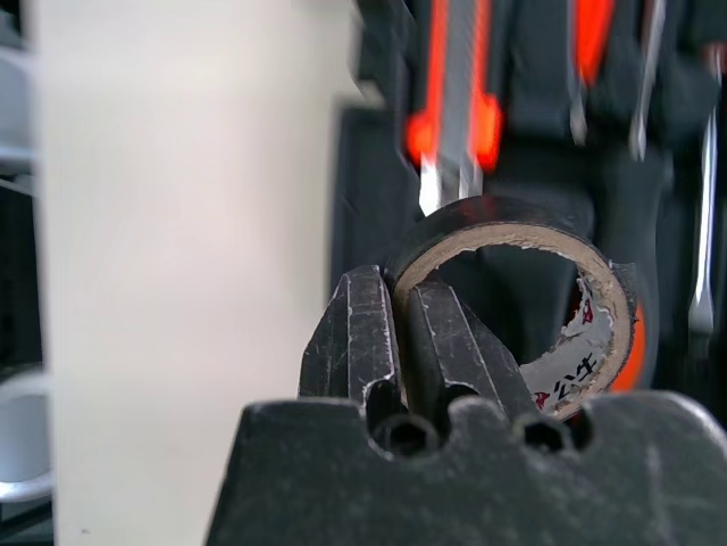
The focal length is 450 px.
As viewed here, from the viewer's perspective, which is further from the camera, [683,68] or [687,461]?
[683,68]

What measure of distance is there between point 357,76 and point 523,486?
13.8 centimetres

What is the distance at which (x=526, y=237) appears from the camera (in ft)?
0.280

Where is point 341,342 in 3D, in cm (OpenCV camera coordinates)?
(-0.3, 1.1, 7.1)

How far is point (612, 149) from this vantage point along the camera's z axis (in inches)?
6.01

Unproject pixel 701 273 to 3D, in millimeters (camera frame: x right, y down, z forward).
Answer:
(120, 1, 155)

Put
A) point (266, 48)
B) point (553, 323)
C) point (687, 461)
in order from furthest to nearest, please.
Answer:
point (266, 48), point (553, 323), point (687, 461)

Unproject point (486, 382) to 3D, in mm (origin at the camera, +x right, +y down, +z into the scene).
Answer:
(18, 16, 63)

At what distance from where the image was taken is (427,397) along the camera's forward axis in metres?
0.067

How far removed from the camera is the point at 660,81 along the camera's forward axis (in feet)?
0.493

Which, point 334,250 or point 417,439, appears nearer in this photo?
point 417,439

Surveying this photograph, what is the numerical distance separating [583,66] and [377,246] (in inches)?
3.59

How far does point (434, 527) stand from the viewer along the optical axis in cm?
4.9

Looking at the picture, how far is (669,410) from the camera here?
6.0 cm

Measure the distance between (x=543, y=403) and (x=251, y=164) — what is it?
13.2 centimetres

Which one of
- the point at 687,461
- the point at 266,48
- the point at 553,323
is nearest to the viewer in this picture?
the point at 687,461

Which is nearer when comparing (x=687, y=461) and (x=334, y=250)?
(x=687, y=461)

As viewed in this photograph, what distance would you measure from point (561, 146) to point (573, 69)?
0.024 metres

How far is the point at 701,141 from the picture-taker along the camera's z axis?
15.2cm

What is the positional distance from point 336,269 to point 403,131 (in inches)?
2.02

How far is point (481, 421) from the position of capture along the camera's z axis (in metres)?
0.060

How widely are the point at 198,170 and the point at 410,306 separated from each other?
0.122 meters

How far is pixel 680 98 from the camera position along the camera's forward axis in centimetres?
15.0
